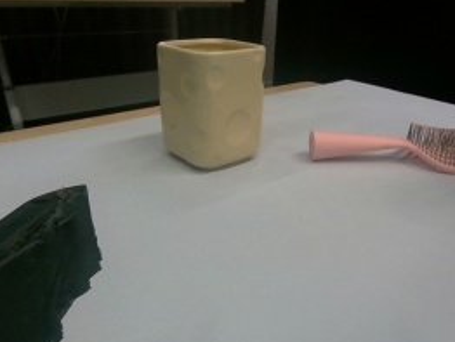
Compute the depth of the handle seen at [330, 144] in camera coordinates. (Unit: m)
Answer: 0.382 m
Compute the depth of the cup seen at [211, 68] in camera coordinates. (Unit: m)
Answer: 0.313 m
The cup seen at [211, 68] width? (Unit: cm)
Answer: 9.6 cm
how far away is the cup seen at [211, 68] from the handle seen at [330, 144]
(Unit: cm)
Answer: 14.6 cm
